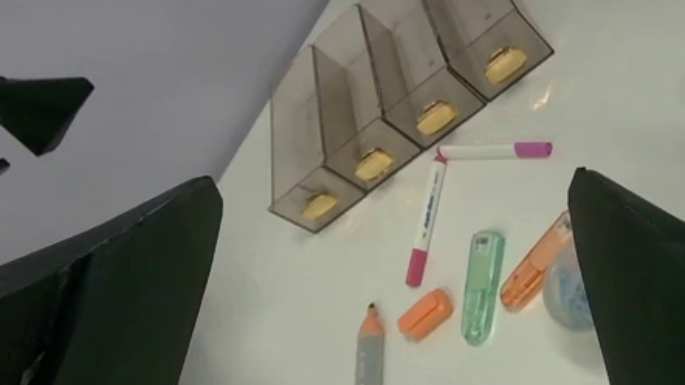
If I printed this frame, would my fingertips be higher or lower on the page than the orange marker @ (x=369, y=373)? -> Higher.
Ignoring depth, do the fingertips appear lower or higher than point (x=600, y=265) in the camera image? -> Higher.
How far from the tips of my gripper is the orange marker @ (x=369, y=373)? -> Roughly 39.0cm.
